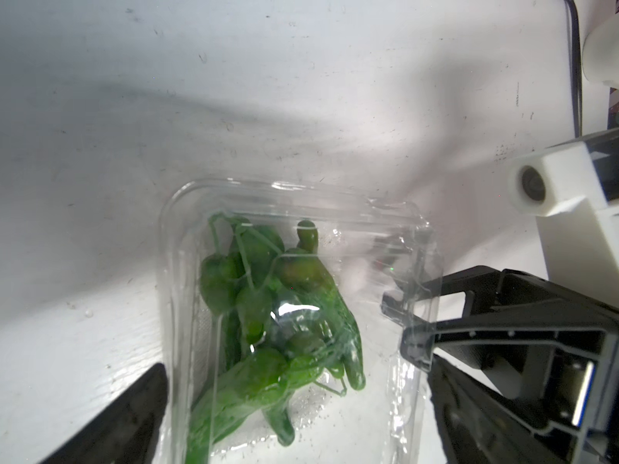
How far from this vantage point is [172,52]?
0.119 meters

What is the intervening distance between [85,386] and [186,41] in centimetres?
16.4

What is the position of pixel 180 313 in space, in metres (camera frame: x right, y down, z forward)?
(-0.071, 0.042, 0.138)

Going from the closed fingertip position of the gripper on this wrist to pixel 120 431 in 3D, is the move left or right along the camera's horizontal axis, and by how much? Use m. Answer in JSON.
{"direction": "left", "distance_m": 0.045}

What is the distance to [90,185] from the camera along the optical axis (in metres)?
0.110

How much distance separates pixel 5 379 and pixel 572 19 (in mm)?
524

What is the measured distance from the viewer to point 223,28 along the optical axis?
0.128 m

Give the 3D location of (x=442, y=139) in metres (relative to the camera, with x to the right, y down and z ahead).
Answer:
(0.106, -0.070, 0.214)

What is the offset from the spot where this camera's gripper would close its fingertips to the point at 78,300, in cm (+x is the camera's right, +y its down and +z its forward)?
(-10.2, -1.9, 1.9)

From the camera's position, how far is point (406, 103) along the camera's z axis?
19.1cm

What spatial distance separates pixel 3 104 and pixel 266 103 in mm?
109

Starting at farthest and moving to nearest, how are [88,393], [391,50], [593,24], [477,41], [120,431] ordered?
1. [593,24]
2. [477,41]
3. [391,50]
4. [88,393]
5. [120,431]

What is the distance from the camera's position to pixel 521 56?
0.835ft

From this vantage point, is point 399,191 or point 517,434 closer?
point 517,434

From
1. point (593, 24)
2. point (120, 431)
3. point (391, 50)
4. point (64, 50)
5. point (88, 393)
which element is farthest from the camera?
point (593, 24)

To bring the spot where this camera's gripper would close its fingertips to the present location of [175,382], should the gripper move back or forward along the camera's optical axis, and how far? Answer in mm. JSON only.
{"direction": "forward", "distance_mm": 44}

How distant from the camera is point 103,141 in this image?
11.0 centimetres

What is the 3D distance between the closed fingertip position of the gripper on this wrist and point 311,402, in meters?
0.117

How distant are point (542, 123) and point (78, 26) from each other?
1.286ft

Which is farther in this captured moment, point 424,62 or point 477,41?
point 477,41

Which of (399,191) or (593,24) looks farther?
(593,24)

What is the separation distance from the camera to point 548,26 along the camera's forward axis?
27.0 cm

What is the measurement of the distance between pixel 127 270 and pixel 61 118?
0.068 meters

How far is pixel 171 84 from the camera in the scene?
0.120 m

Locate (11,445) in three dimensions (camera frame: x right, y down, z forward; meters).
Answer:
(-0.135, 0.090, 0.110)

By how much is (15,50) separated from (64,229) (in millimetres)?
67

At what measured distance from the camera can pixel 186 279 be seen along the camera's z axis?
137mm
